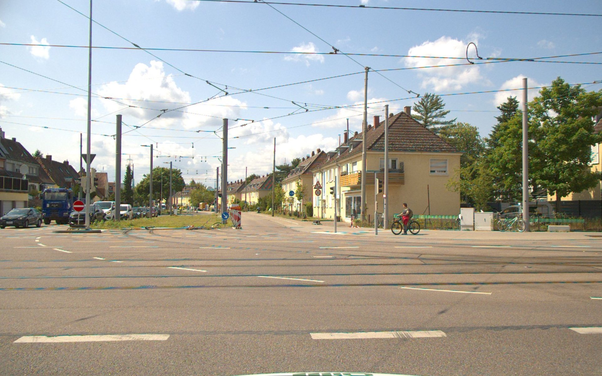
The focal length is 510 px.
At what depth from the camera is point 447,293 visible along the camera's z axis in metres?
8.29

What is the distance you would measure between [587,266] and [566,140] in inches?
810

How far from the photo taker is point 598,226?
30122 millimetres

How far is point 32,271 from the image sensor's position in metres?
11.0

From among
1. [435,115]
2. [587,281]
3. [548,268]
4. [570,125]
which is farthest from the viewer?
[435,115]

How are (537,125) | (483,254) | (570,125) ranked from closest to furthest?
(483,254)
(570,125)
(537,125)

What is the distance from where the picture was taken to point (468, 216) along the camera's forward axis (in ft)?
107

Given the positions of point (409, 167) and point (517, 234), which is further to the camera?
point (409, 167)

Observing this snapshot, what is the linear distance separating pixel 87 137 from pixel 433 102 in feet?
182

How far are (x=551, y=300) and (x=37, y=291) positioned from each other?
26.8ft

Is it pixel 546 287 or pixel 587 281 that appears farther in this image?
pixel 587 281

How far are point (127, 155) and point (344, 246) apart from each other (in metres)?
29.0

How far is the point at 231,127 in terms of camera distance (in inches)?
1721

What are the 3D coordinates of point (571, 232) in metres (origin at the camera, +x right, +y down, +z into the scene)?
(15.10, 2.58, 28.83)

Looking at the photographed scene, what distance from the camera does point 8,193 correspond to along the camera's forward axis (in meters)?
51.6

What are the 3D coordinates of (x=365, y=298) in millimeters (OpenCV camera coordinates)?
(909, 1661, 7768)

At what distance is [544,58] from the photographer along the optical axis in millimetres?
13659

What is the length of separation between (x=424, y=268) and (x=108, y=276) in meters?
6.83

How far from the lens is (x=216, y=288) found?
8.69 meters

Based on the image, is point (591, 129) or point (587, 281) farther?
point (591, 129)

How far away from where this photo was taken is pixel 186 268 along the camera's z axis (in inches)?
452

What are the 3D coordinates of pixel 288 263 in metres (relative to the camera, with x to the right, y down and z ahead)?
(-0.42, 1.87, 12.57)

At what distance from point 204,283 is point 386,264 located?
491 cm
